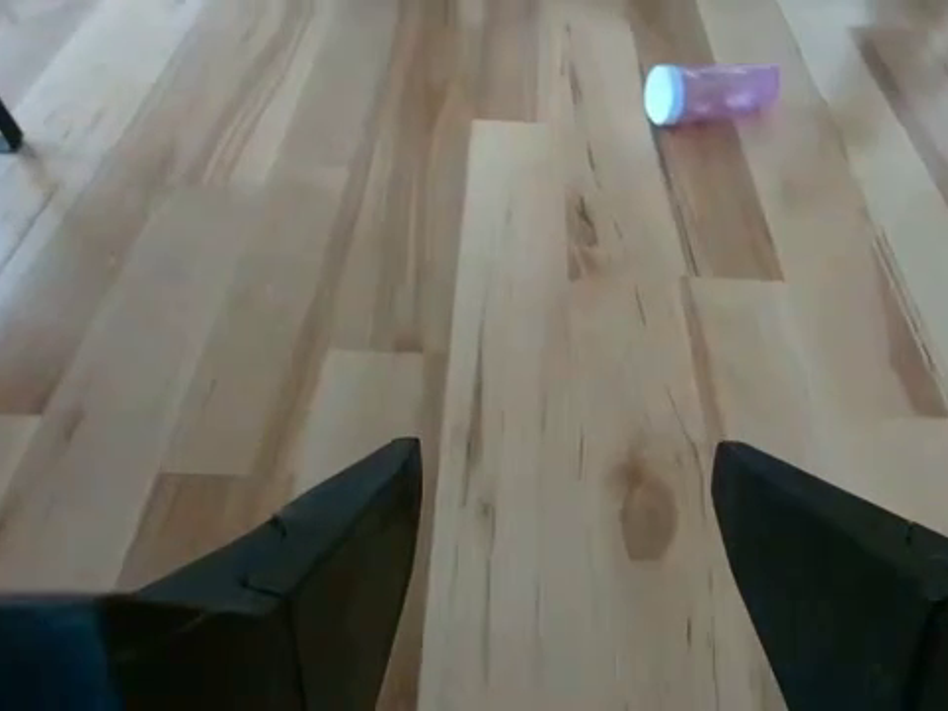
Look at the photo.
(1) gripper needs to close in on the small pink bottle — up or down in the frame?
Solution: up
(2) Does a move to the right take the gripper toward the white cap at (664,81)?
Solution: yes
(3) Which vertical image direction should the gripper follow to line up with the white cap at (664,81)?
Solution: up
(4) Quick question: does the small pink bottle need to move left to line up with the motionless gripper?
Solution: yes
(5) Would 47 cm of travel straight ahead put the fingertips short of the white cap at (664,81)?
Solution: no
